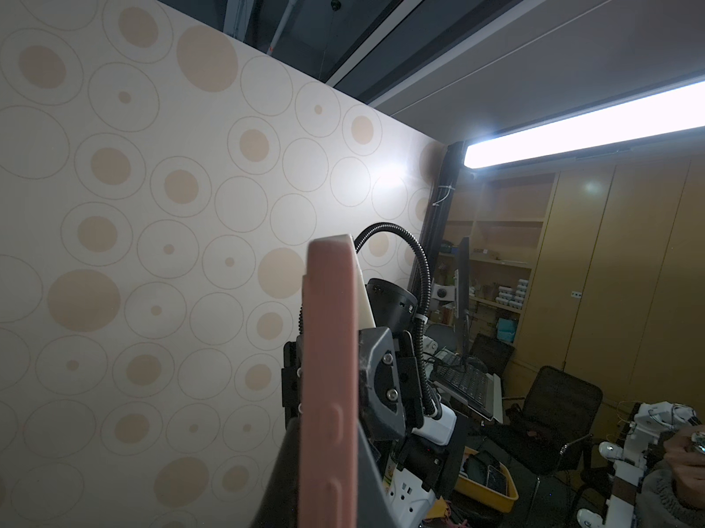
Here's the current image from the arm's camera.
[request] checking depth order, the point at (x=488, y=88) or the point at (x=528, y=38) nearer the camera?
[reply] The point at (x=528, y=38)
[request] How far does the point at (x=580, y=123) sit from the point at (x=488, y=88)? Report lengths in centimetres. Round it.
[reply] Approx. 217cm
[request] Estimate how far from the lens the point at (x=249, y=150) is. Report lengths in centimetres. Round it.
[reply] Approx. 57cm
[request] Report the depth value at the point at (x=580, y=123). Report lengths in centimetres. Round it.
[reply] Approx. 52cm
[request] If I'm looking through this camera, how far away is the point at (x=57, y=231)? Report lengths in centimetres. Round it.
[reply] Approx. 44cm
[request] How far is the point at (x=107, y=137) from me, looking through this camera? Report lengths in centimetres. Round it.
[reply] Approx. 46cm
